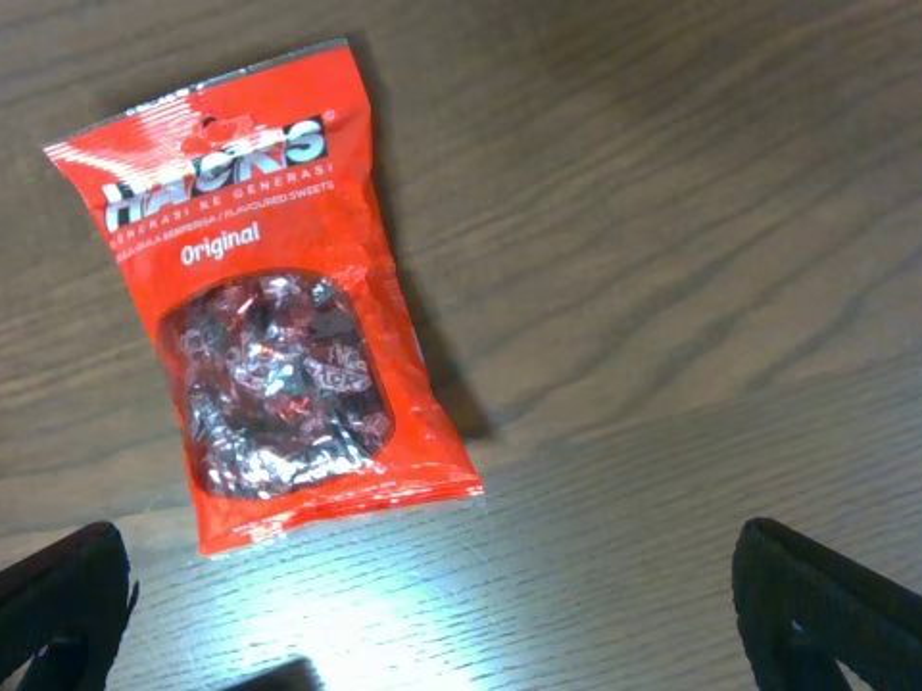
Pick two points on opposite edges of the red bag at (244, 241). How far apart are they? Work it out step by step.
Actual size: about 16.2 cm
Opposite edges: (194, 85), (332, 516)
Size in the image = sqrt((332 - 194)^2 + (516 - 85)^2) = 453 px
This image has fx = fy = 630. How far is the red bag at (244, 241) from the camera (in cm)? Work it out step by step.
Distance = focal length * actual size / size in the image = 630 * 16.2 / 453 = 22.5 cm
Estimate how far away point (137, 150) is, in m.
0.226
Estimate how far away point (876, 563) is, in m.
0.227
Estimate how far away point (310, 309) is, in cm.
21.4
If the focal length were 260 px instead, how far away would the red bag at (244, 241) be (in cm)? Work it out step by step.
Distance = focal length * actual size / size in the image = 260 * 16.2 / 453 = 9.3 cm
